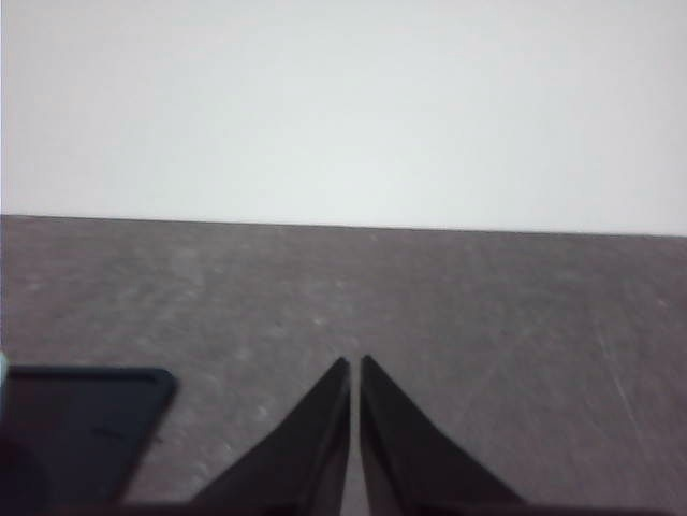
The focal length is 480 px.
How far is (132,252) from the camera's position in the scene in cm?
64.4

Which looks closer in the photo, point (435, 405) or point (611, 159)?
point (435, 405)

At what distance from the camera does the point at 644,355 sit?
462 mm

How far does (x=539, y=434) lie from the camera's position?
36.5 centimetres

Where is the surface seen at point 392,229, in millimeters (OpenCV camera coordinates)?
(62, -42, 745)

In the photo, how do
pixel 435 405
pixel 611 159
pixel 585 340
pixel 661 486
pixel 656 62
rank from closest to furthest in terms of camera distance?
pixel 661 486, pixel 435 405, pixel 585 340, pixel 656 62, pixel 611 159

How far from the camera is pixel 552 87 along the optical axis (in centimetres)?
65.9

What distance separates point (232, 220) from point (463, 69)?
0.401 m

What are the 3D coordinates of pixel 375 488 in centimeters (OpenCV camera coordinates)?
(0.5, 4.8, 10.0)

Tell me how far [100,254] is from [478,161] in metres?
0.533

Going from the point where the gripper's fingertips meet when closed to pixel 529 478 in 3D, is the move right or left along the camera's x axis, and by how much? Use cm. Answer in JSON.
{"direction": "right", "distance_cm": 11.9}

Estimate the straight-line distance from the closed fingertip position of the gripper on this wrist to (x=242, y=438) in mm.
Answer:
265

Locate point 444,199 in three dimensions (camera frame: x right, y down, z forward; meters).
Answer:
(0.140, -0.086, 0.729)

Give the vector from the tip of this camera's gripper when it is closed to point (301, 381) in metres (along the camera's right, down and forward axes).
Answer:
(-0.045, 0.077, 0.291)

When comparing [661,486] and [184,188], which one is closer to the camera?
[661,486]

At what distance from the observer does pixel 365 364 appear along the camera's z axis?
114 millimetres

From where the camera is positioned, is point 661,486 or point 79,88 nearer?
point 661,486

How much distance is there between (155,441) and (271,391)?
0.305ft

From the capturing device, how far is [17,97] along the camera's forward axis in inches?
26.85

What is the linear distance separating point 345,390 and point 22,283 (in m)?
0.589

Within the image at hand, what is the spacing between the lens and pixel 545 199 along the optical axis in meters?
0.725

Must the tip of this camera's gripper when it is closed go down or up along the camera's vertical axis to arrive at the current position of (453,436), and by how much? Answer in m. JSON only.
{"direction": "down", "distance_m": 0.104}

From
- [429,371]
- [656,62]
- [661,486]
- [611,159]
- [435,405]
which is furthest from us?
[611,159]

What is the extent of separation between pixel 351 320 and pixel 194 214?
0.369 metres

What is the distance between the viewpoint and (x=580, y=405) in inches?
15.58

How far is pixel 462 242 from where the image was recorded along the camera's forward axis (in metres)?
0.707

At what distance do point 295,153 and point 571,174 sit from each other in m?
0.403
